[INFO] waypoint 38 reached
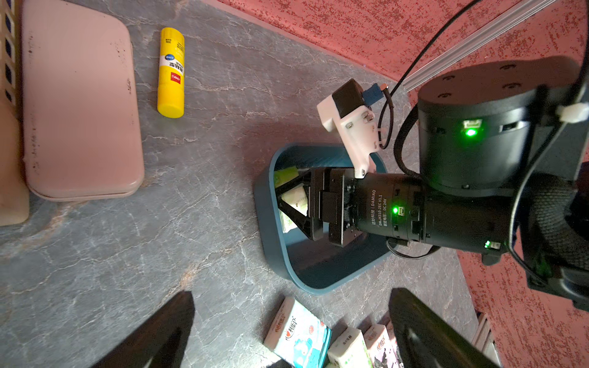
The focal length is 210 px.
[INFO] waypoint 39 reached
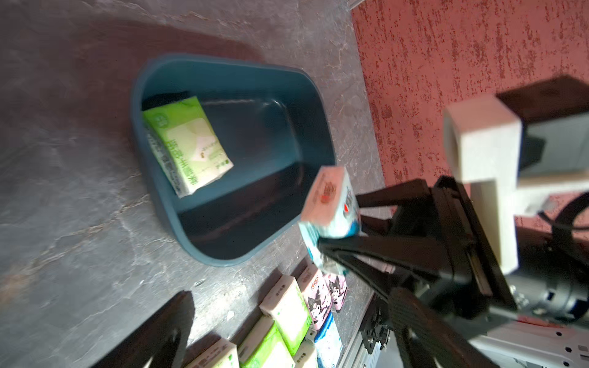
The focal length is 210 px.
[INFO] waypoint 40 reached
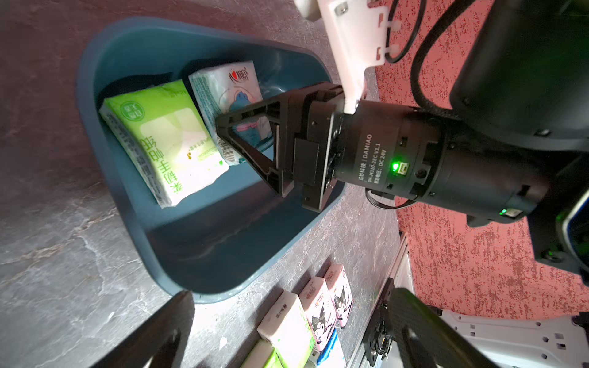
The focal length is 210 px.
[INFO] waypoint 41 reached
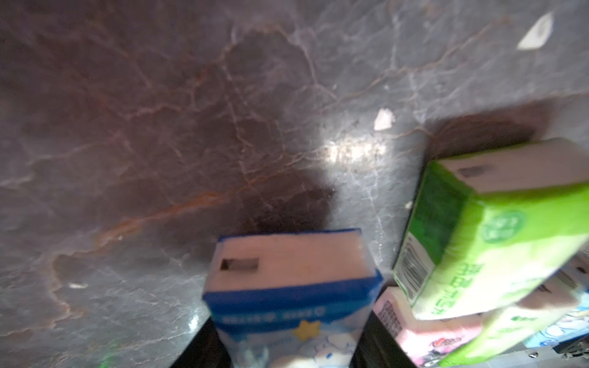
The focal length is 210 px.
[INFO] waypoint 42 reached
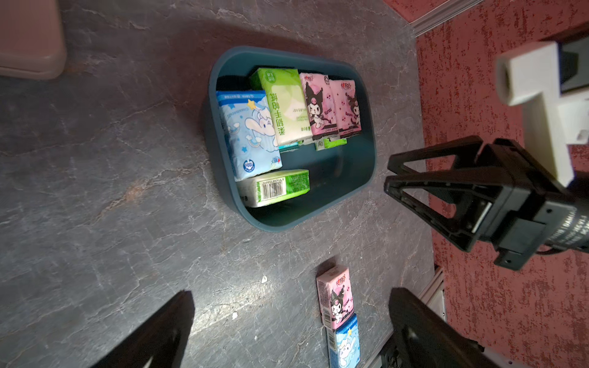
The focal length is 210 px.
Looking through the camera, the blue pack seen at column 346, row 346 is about 31.7 cm away.
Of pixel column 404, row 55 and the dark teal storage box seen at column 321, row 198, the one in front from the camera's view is the dark teal storage box seen at column 321, row 198.
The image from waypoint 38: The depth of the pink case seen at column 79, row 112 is 16.8 cm.
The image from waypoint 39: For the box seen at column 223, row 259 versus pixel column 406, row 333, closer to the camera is pixel column 406, row 333.
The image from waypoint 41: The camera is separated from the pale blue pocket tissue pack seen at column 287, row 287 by 5.9 cm.
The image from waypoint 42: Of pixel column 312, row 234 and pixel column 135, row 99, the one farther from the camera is pixel column 312, row 234.
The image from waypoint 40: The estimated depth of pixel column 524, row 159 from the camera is 10.5 cm.
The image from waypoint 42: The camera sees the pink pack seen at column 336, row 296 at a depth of 30.7 cm.
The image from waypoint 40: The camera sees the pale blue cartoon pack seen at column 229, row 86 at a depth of 15.9 cm.
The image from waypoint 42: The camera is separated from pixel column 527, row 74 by 13.0 cm.
